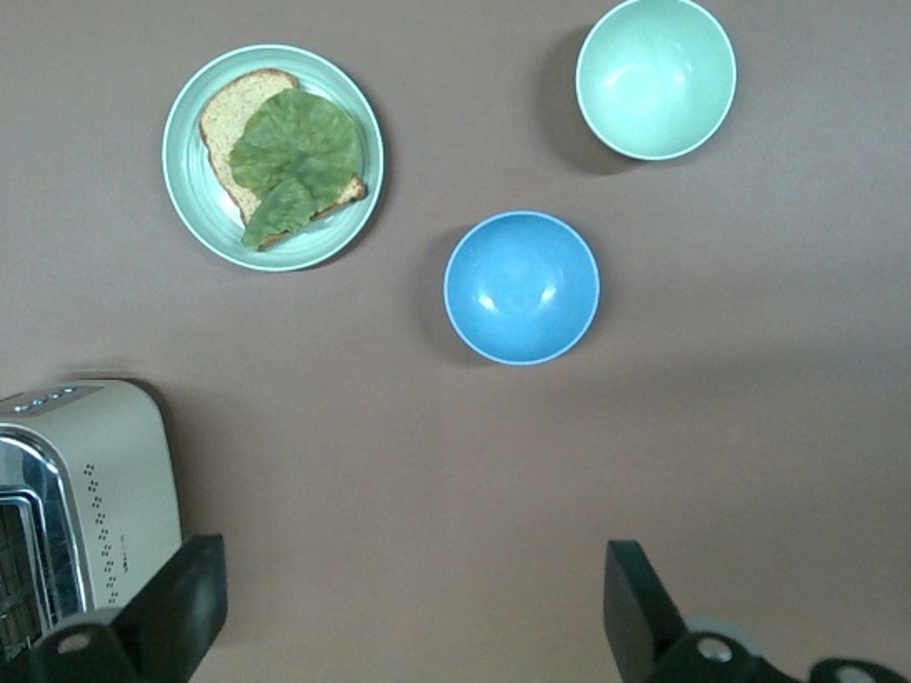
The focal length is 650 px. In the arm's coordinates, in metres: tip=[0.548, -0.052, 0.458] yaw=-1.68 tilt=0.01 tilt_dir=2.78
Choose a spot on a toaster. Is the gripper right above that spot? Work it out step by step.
Toaster: at (45, 482)
Spot straight below the gripper: (447, 350)
Gap right in the picture ≈ -0.286 m
Gap up in the picture ≈ -0.070 m
Picture right, in the arm's axes = (cos(yaw), sin(yaw)) = (cos(-1.68), sin(-1.68)) = (-0.109, -0.994)
Picture up, in the arm's axes = (-sin(yaw), cos(yaw)) = (0.994, -0.109)
Move = gap right × picture right + gap up × picture up = -0.286 × (-0.109, -0.994) + (-0.070) × (0.994, -0.109) = (-0.038, 0.292) m
Target = tip + move = (0.548, -0.052) + (-0.038, 0.292) = (0.510, 0.240) m
Length of the move = √((-0.038)² + 0.292²) = 0.294 m
Lined up (within 0.02 m)? 0.294 ≥ 0.02, so no
